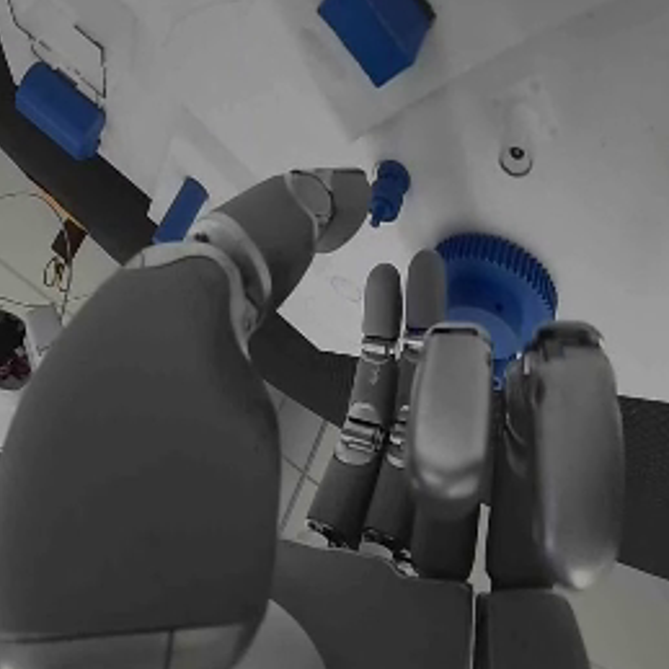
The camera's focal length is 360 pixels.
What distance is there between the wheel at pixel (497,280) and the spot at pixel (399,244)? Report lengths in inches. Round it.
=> 2 inches.
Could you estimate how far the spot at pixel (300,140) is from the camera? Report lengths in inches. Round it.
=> 5 inches.
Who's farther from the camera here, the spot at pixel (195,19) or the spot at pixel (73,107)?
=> The spot at pixel (73,107).
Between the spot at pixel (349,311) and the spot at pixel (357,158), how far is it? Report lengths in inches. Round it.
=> 5 inches.
